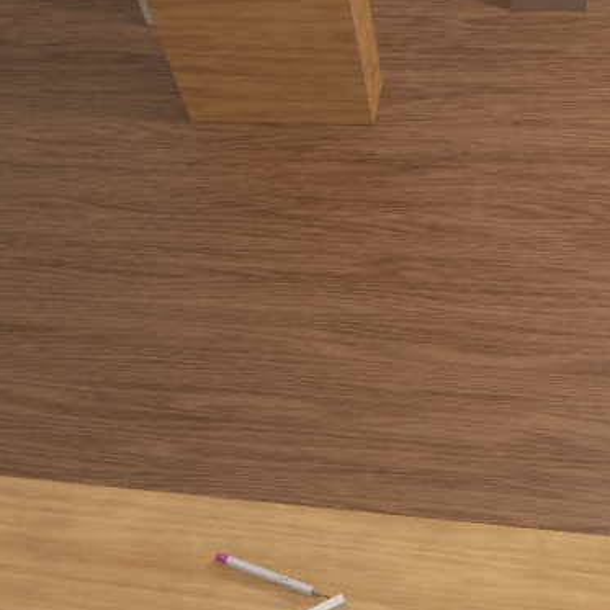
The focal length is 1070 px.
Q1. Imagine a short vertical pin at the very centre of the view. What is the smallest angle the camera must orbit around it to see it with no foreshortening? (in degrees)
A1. 53

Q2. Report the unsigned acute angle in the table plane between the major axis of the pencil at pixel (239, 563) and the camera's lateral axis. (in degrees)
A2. 25

